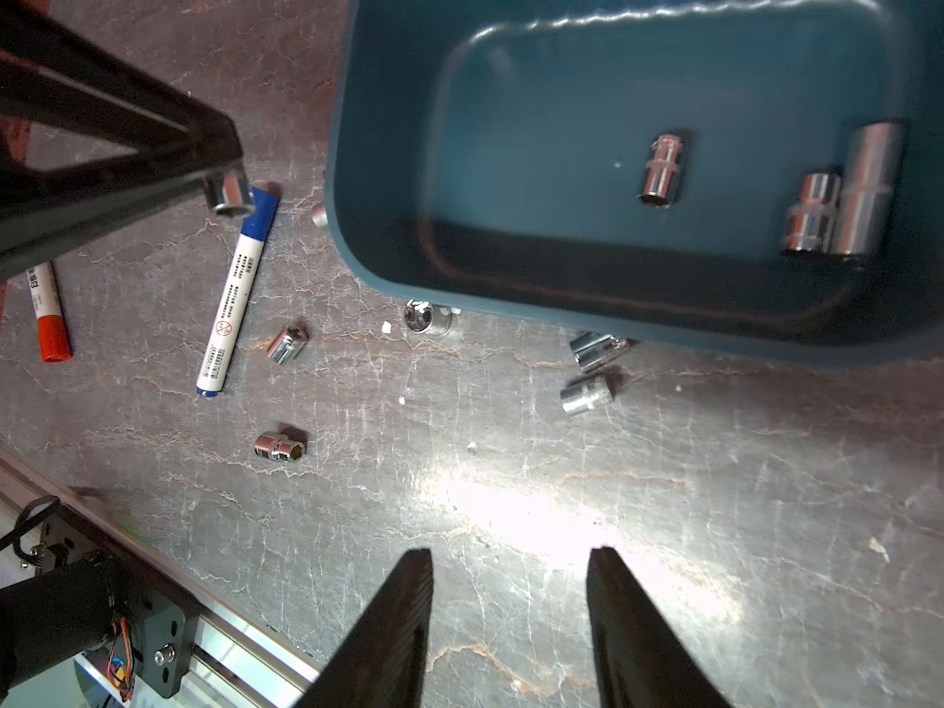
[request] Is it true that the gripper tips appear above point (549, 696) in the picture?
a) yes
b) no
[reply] a) yes
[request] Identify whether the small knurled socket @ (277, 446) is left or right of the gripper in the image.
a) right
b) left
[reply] b) left
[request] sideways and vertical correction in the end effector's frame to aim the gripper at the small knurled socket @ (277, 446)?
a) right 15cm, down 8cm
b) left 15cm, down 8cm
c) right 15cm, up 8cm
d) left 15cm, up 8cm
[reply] b) left 15cm, down 8cm
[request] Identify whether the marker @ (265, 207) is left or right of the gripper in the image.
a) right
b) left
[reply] b) left
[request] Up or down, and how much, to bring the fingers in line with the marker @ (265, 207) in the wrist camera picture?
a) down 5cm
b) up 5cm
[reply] b) up 5cm
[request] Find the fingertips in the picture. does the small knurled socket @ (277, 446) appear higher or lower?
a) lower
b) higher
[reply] b) higher
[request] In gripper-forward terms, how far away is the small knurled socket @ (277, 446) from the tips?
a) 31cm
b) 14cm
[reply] b) 14cm
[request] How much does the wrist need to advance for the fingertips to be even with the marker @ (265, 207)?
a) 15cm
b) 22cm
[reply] b) 22cm
